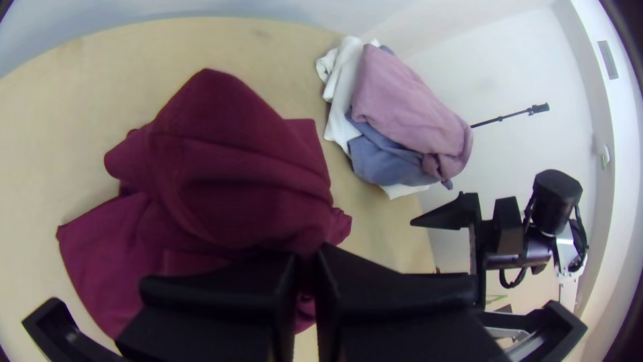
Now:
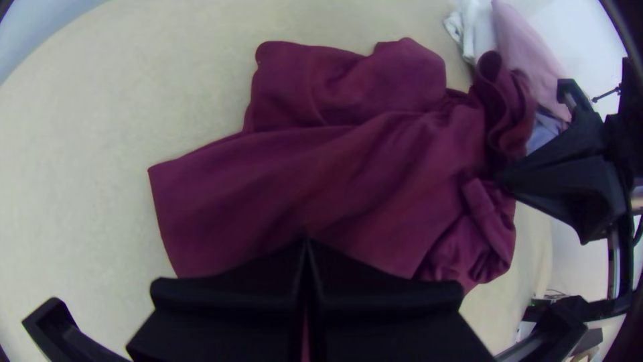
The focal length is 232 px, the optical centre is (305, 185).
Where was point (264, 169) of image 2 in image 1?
[130, 220]
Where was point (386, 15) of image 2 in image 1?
[247, 70]
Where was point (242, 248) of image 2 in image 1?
[123, 264]
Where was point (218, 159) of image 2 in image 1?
[108, 212]
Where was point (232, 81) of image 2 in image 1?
hidden
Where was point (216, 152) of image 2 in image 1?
[106, 208]
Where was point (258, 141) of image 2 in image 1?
[127, 202]
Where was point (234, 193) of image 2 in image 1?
[116, 233]
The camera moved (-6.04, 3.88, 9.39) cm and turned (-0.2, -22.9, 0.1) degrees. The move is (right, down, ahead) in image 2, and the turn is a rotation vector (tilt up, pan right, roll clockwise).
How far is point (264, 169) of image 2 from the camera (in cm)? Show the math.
Same point in image 1: (130, 220)
Lens distortion: too large to triangulate
Depth ≈ 11.8 cm
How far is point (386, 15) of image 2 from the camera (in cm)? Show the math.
Same point in image 1: (247, 70)
Lens distortion: too large to triangulate
Depth ≈ 21.3 cm
